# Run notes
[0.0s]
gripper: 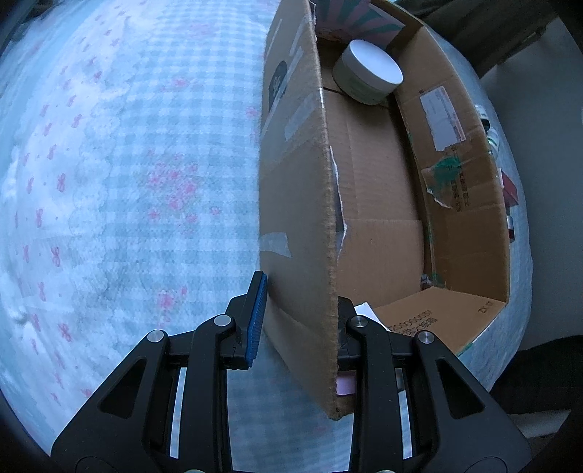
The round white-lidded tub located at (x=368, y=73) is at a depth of 16.3 centimeters.
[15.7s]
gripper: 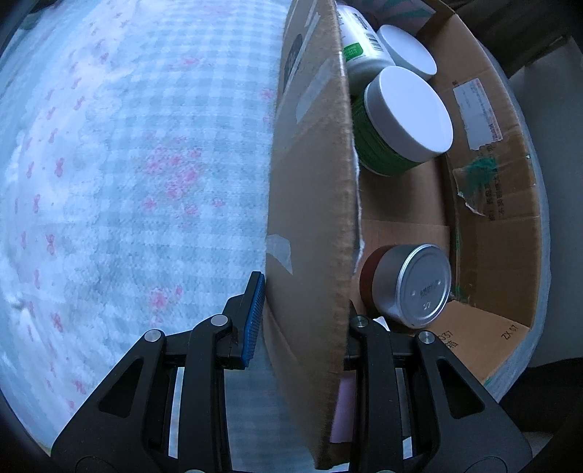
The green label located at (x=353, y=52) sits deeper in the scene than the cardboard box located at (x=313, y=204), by 4.4 centimeters.
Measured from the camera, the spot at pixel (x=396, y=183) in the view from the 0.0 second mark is 19.7 centimeters away.
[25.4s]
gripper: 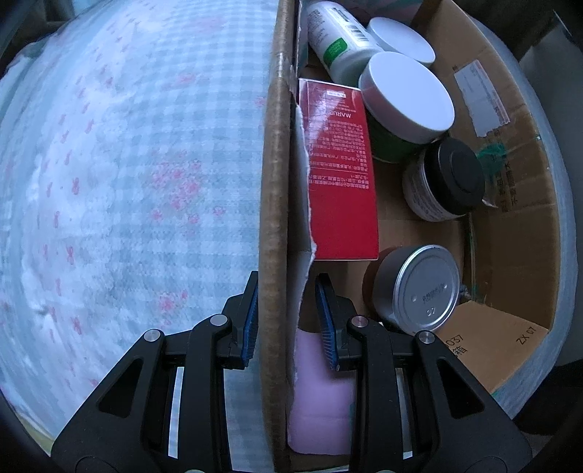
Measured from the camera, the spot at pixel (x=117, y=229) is 12.6 centimeters away.
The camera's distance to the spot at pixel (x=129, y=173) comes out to 13.2 centimeters.
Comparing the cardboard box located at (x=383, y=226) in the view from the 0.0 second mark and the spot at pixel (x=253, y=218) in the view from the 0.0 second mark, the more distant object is the cardboard box located at (x=383, y=226) in the view from the 0.0 second mark.
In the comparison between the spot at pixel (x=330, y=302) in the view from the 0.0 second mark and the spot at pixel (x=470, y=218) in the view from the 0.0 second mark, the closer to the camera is the spot at pixel (x=330, y=302) in the view from the 0.0 second mark.
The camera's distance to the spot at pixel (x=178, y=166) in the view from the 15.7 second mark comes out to 12.5 centimeters.
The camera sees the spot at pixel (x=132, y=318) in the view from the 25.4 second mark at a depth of 11.9 centimeters.
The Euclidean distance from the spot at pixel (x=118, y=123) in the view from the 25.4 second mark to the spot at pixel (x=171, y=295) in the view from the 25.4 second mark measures 15.1 centimeters.
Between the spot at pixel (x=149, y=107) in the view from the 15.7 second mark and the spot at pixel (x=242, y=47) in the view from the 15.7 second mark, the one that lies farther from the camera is the spot at pixel (x=242, y=47) in the view from the 15.7 second mark.
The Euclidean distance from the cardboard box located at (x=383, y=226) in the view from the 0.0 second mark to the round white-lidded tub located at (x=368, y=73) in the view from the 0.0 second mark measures 14.3 centimeters.
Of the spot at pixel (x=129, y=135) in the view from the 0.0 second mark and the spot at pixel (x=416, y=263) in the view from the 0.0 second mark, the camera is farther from the spot at pixel (x=416, y=263) in the view from the 0.0 second mark.
